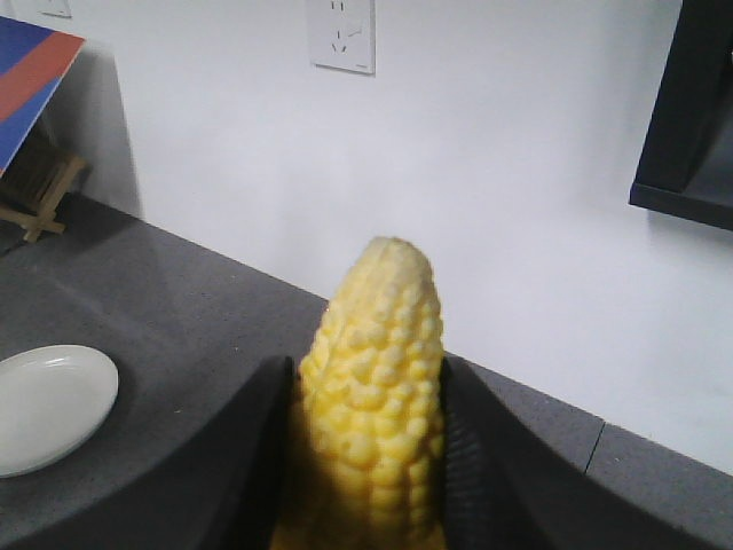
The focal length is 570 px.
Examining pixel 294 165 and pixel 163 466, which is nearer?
pixel 163 466

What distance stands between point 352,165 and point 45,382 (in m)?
0.484

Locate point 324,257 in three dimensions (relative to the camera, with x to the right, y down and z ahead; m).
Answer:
(-0.063, -0.005, 0.841)

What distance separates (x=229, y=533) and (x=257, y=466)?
16mm

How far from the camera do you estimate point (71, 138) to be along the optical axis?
43.03 inches

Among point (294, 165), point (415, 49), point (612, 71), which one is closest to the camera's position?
point (612, 71)

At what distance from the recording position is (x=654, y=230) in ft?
1.784

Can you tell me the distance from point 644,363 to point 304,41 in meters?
0.530

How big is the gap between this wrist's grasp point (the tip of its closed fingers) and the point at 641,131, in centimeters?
47.9

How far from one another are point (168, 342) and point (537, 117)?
1.882 ft

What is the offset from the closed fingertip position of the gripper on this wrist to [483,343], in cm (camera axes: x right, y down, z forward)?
(15.1, 7.7, 61.4)

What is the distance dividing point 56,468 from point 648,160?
0.671 m

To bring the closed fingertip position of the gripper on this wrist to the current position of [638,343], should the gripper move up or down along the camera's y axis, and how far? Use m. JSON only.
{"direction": "down", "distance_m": 0.058}

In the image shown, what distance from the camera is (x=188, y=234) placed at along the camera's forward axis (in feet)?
3.362

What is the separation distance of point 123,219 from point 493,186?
76.8 centimetres

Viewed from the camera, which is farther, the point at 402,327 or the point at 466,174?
the point at 466,174

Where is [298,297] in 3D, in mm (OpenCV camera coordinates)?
(-108, 58, 888)

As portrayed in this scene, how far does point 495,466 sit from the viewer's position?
0.250 ft

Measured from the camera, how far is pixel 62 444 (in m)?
0.639

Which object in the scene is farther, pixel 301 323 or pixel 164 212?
pixel 164 212

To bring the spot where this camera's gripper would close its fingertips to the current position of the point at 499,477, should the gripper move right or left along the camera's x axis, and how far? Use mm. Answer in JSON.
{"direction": "right", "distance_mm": 17}

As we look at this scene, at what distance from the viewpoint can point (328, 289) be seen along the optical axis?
34.38 inches

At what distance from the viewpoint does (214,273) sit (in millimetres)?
947

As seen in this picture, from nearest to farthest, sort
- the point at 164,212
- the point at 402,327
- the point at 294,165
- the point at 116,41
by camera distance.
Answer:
the point at 402,327
the point at 294,165
the point at 116,41
the point at 164,212

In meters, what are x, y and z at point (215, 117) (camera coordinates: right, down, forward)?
(-0.223, -0.211, 0.834)

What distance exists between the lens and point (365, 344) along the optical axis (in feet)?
0.317

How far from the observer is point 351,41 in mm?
634
